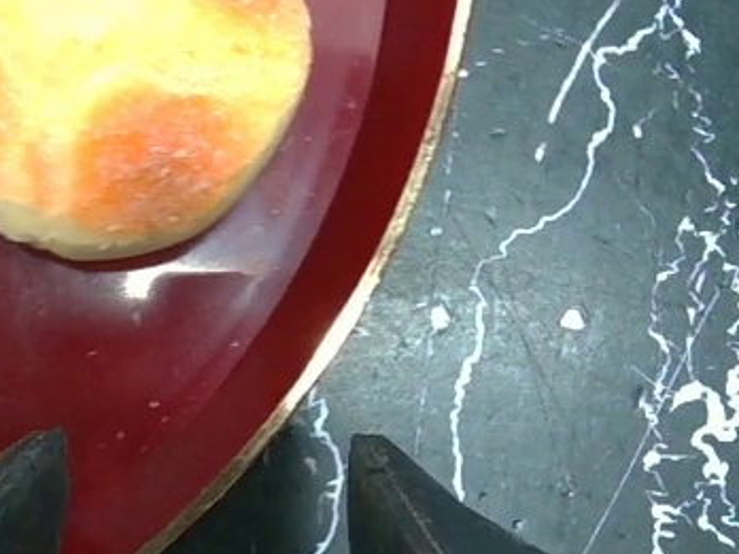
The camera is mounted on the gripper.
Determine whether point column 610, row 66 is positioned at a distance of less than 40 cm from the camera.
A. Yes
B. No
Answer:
A
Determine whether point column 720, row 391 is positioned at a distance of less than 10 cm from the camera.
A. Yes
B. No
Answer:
B
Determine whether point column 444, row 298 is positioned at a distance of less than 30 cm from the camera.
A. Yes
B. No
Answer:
A
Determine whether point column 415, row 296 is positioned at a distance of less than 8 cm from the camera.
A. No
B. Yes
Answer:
A
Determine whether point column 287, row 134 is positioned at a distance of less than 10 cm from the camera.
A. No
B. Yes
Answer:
A
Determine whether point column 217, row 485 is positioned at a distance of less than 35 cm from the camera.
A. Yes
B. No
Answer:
A
